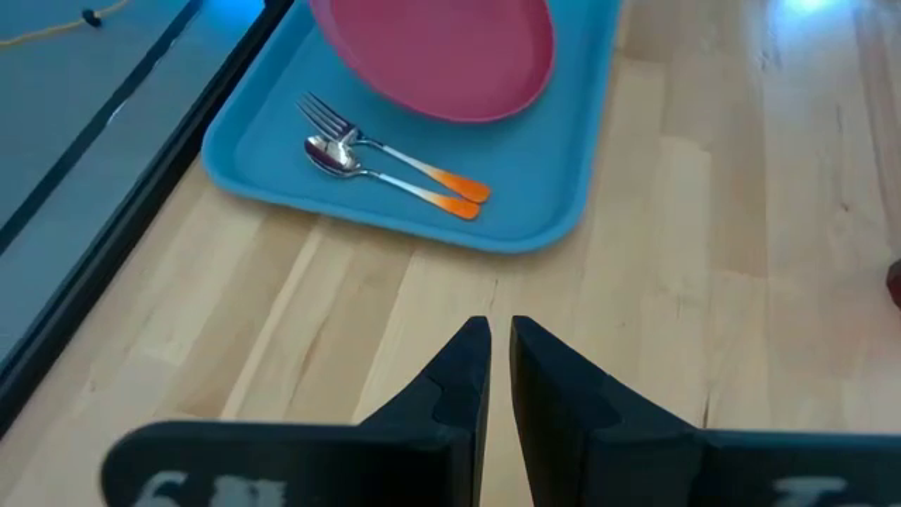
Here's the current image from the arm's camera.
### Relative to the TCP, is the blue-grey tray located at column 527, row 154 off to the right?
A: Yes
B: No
A

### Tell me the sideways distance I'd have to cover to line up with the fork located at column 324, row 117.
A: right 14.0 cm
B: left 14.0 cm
B

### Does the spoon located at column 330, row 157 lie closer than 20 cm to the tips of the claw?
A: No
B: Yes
A

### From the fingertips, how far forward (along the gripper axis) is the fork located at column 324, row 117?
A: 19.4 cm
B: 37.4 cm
B

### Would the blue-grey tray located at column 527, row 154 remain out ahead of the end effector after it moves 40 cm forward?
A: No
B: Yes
A

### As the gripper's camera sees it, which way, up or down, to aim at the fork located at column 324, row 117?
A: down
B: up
B

